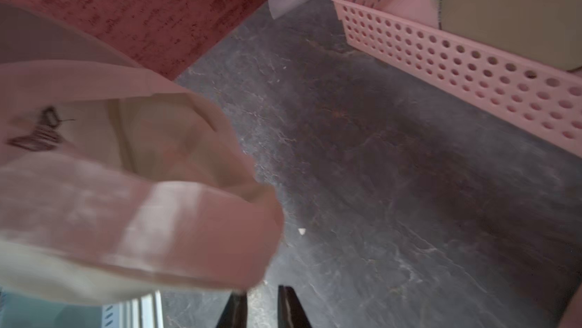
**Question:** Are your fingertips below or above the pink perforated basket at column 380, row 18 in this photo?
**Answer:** below

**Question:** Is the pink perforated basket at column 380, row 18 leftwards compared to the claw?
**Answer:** no

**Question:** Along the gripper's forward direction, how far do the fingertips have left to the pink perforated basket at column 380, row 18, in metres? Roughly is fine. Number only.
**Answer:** 0.28

